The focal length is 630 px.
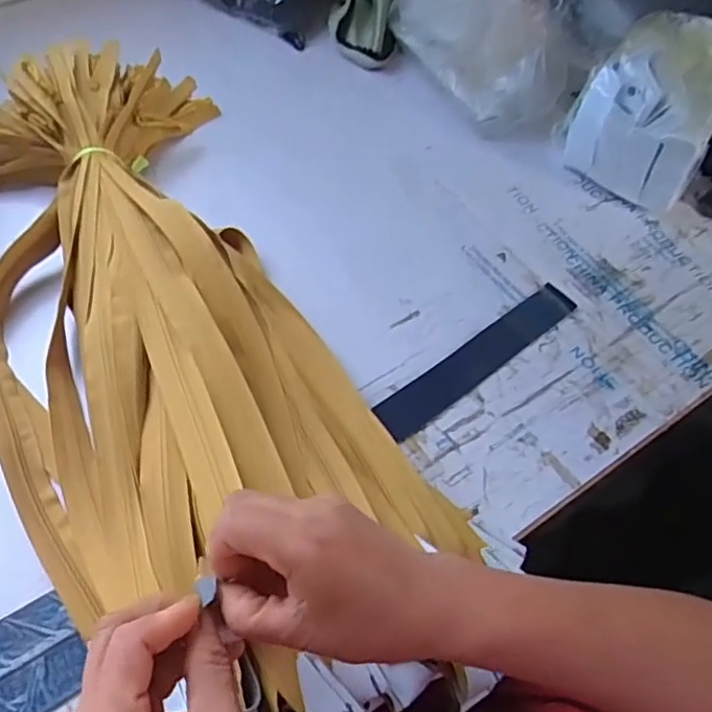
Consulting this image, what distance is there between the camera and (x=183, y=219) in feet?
1.773

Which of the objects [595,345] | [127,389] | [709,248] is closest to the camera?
[127,389]

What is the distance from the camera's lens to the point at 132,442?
454 millimetres

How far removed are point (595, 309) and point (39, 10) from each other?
2.652 ft

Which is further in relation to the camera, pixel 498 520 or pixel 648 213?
pixel 648 213

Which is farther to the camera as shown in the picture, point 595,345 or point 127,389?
point 595,345

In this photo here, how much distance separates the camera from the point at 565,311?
2.080 feet

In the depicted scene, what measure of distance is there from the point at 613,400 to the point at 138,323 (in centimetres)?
41.8

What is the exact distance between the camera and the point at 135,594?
41.3 cm

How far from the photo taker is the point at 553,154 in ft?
2.412

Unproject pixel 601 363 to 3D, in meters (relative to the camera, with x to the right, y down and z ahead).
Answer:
(0.227, 0.007, 0.603)

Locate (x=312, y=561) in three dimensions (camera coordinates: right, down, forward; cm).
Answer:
(-2.0, 9.3, 28.3)

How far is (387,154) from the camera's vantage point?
73.5 centimetres

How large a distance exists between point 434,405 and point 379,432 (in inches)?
4.08

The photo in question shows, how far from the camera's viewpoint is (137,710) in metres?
0.255

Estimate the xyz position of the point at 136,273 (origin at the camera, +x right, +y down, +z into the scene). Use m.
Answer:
(-0.183, -0.069, 0.518)

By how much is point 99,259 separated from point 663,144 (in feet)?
1.824

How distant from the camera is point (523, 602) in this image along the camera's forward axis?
342 millimetres

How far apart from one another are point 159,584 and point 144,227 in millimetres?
297

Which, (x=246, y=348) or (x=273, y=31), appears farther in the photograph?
(x=273, y=31)

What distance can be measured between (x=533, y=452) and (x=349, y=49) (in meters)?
0.557

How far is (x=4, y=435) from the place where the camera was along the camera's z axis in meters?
0.491

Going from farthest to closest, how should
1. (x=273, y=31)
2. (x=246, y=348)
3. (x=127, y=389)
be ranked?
1. (x=273, y=31)
2. (x=246, y=348)
3. (x=127, y=389)
